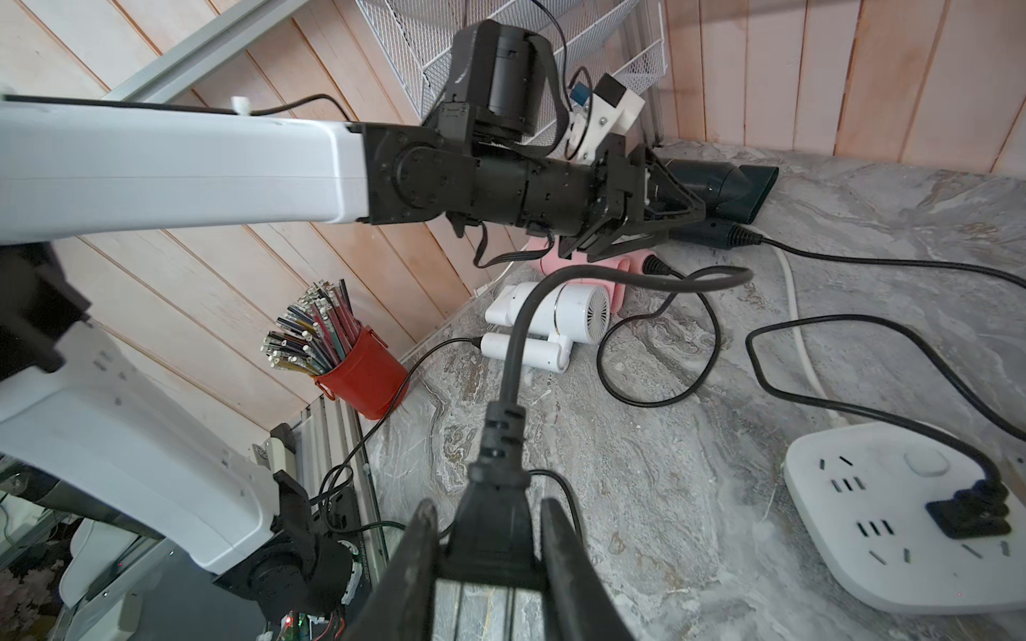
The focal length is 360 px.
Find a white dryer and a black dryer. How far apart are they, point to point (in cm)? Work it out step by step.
White dryer: at (576, 313), depth ≈ 40.6 cm
Black dryer: at (716, 184), depth ≈ 44.3 cm
Gap in the image plane ≈ 23.6 cm
Depth gap = 44.3 - 40.6 = 3.7 cm
Total distance = √(gap in the image plane² + depth gap²) = √(23.6² + 3.7²) = 23.9 cm
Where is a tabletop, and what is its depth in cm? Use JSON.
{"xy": [694, 498], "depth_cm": 29.6}
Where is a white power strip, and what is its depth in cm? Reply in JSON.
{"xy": [916, 556], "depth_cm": 20.6}
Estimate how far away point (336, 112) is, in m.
0.481
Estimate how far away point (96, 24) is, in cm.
37.0
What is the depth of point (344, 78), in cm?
47.0
